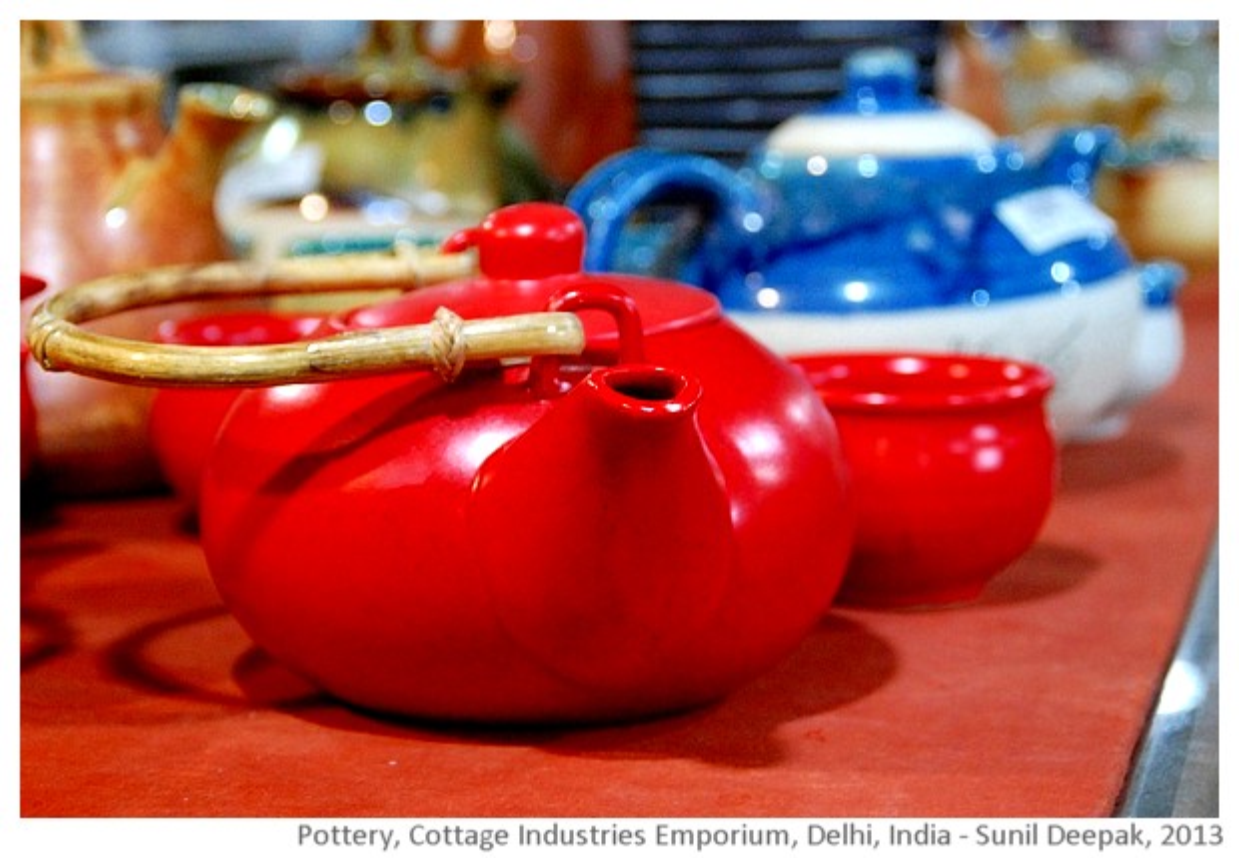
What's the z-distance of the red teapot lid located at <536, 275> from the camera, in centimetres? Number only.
75.9
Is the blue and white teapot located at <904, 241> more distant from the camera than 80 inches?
Nope
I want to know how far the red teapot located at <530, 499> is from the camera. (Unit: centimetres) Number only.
70.4
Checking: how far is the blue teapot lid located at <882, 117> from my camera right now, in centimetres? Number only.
99.4
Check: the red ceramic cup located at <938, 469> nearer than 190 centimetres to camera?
Yep
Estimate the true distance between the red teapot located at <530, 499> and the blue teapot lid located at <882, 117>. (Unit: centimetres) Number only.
33.4
